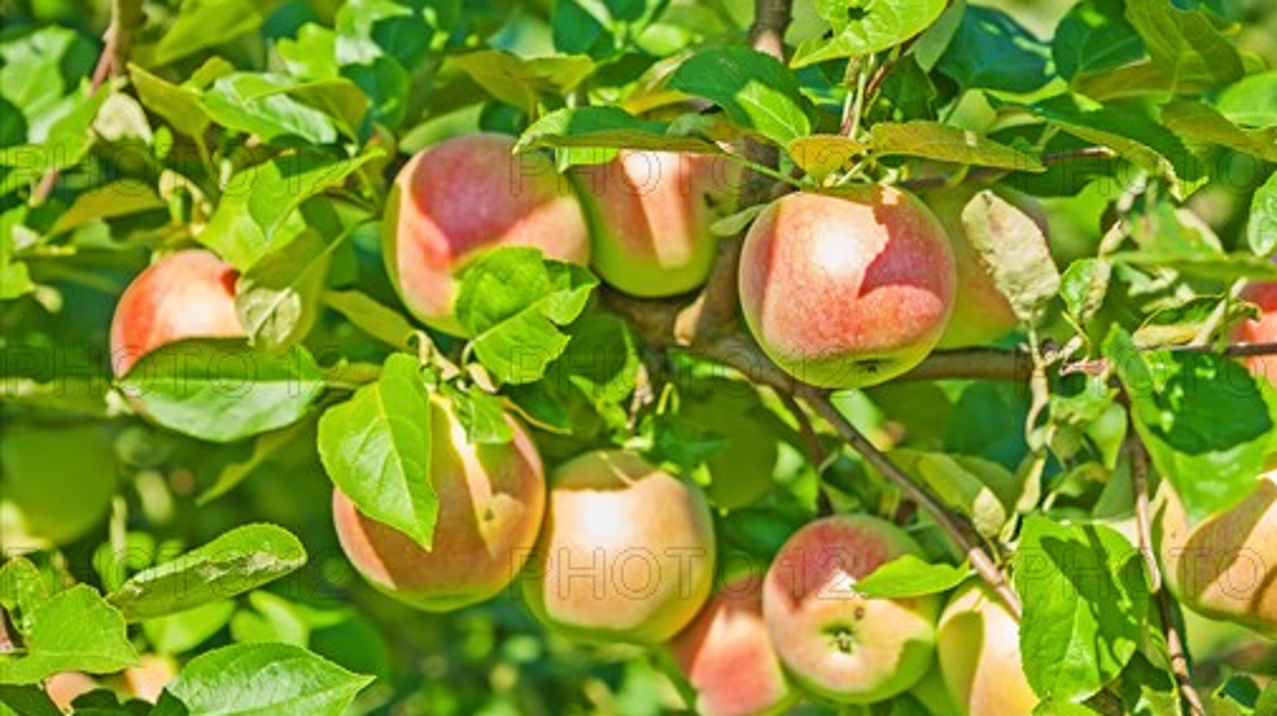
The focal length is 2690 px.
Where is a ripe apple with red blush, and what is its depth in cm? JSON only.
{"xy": [463, 520], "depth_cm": 95.6}
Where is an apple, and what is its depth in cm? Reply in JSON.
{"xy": [1273, 543], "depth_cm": 89.9}
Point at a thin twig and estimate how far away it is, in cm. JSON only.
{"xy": [1167, 603], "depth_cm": 93.6}
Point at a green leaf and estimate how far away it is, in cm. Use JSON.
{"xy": [246, 709], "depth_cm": 87.5}
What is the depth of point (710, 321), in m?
0.999
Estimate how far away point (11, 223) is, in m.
1.049
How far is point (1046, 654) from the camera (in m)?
0.872
